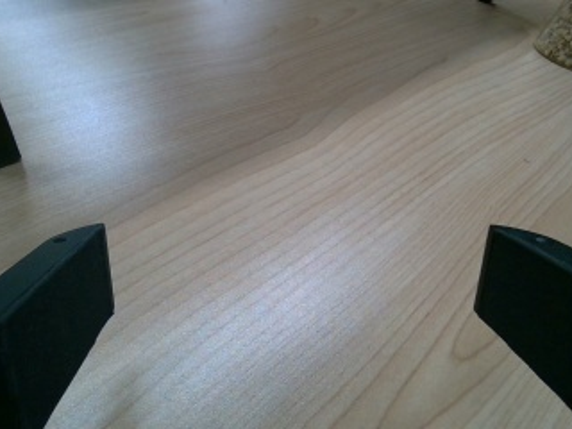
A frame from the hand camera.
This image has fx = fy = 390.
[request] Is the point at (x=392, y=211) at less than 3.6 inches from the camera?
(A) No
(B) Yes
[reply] A
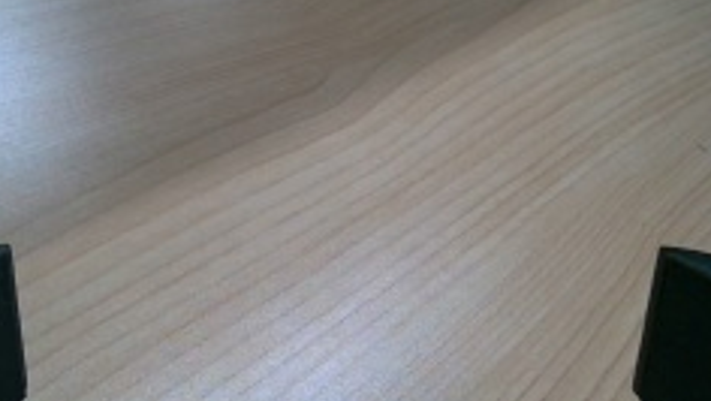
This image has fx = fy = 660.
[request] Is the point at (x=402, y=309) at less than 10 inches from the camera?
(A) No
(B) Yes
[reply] B
